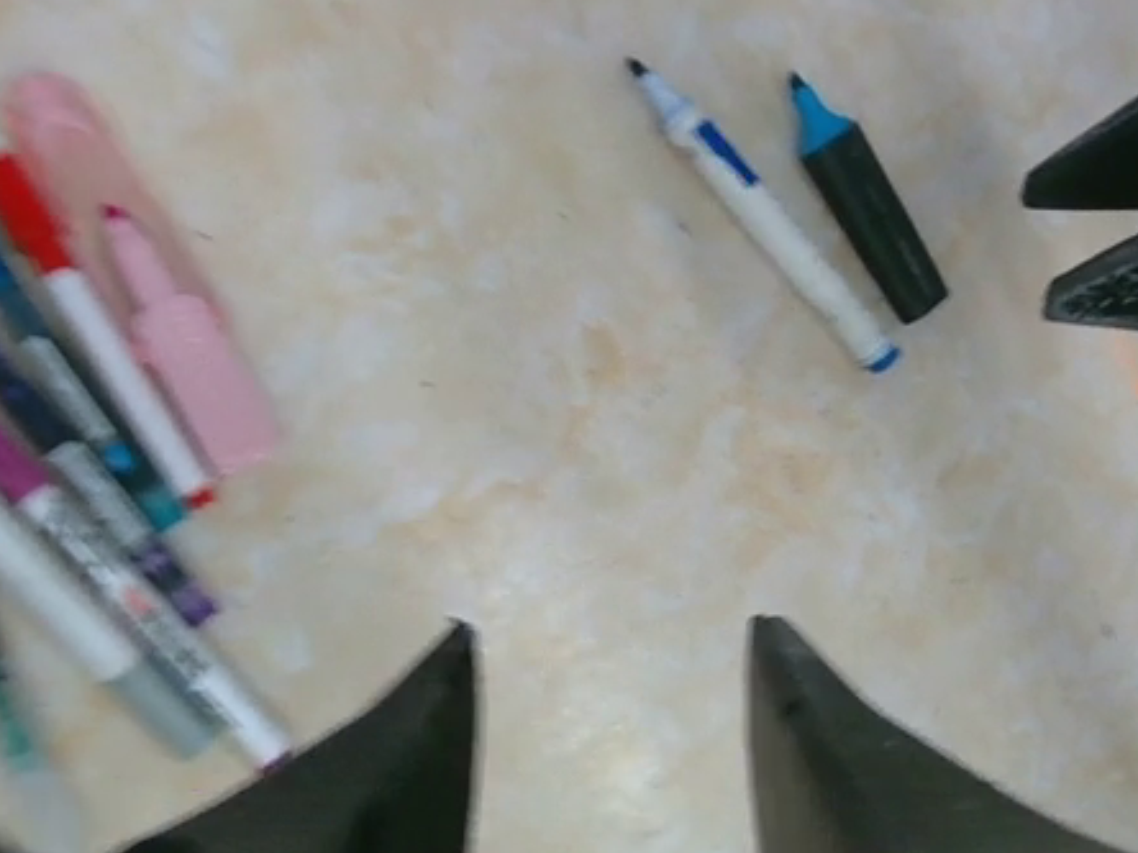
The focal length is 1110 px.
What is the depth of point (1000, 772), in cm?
41.5
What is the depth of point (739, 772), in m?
0.094
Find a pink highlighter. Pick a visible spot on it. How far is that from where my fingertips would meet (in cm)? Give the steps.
Where the fingertips would meet: at (620, 646), depth: about 14.9 cm
Pink highlighter: at (70, 154), depth: about 29.7 cm
Ahead = object depth - fingertip depth = 29.7 - 14.9 = 14.8 cm
Right of the fingertips: about -14.9 cm
Down from the fingertips: about -11.3 cm
Total distance = sqrt(ahead^2 + right^2 + down^2) = sqrt(14.8^2 + (-14.9)^2 + (-11.3)^2) = 23.8 cm
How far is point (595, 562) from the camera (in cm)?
35.5
